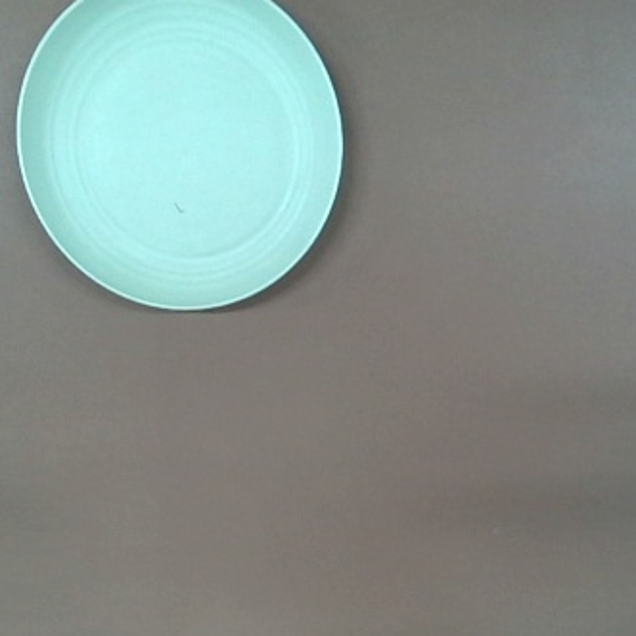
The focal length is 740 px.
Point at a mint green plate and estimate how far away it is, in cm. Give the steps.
Position in the image: (181, 150)
Opposite edges: (18, 138), (341, 138)
Span in the image = 341 − 18 = 323 px
Real span ≈ 22.7 cm
Depth = focal length × real span ÷ span in the image = 740 × 22.7 ÷ 323 = 52.0 cm
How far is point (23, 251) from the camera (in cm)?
55.7
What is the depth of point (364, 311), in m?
0.569
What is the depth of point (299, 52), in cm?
50.9
